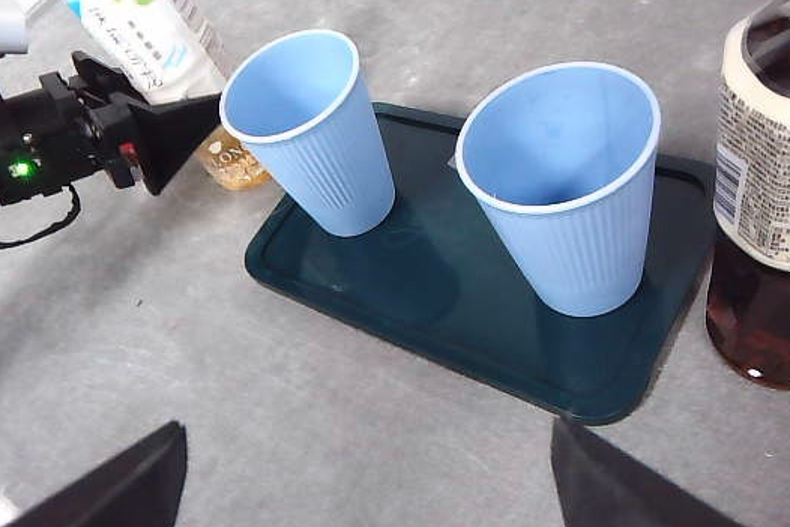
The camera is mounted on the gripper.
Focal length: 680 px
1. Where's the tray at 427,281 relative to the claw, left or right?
Right
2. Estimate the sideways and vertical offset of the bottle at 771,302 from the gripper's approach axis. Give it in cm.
15.0 centimetres right / 2.8 centimetres down
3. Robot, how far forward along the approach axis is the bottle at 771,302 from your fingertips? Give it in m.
0.130 metres
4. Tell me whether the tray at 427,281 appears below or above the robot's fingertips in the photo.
Above
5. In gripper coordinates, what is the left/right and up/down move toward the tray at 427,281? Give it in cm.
3.5 centimetres right / 7.5 centimetres down
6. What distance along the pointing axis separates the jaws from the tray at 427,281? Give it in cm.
26.9 centimetres
